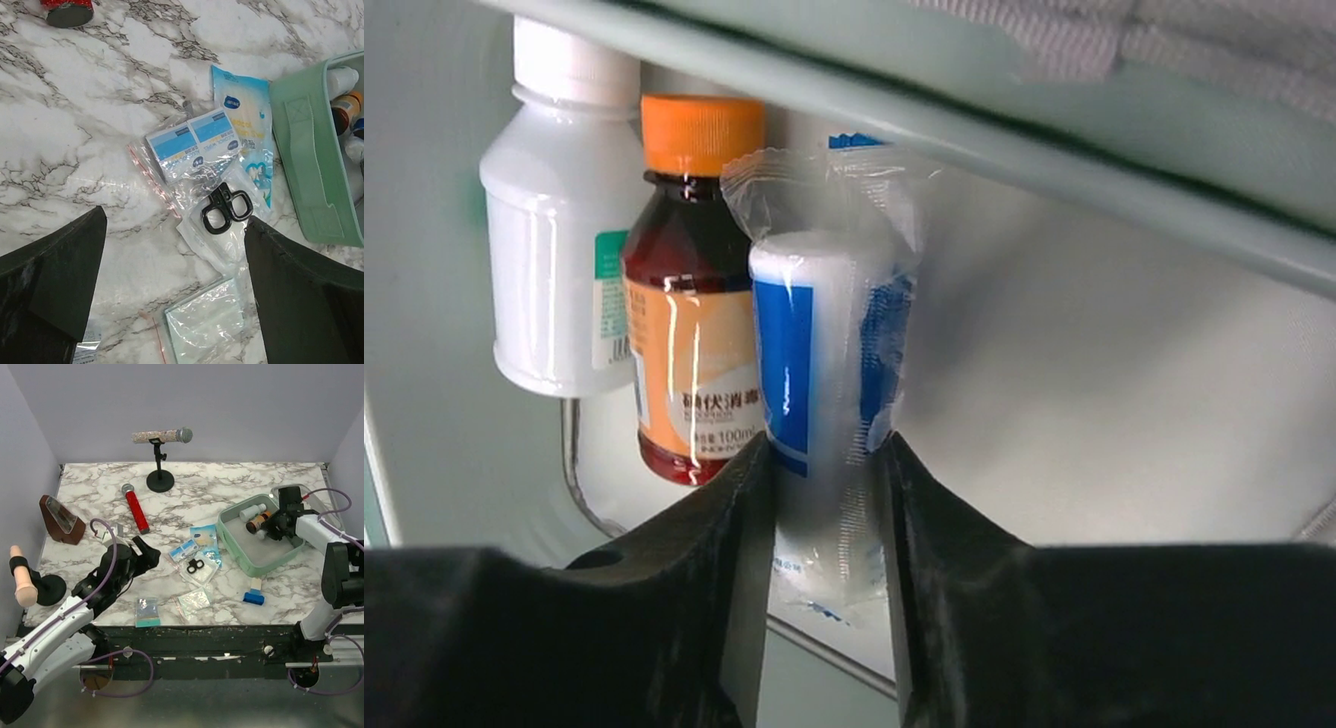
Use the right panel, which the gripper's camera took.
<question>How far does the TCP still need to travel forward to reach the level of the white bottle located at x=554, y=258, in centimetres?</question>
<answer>Roughly 4.3 cm ahead of the tips.</answer>
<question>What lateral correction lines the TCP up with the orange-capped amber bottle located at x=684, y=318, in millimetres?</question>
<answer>For the orange-capped amber bottle located at x=684, y=318: 35 mm to the left.</answer>
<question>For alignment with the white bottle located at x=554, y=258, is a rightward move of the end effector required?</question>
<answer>no</answer>
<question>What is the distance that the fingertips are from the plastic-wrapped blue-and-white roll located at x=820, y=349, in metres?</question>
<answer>About 0.039 m.</answer>
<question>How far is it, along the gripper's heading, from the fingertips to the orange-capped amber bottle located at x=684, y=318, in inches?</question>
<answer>About 0.8 in along the axis.</answer>
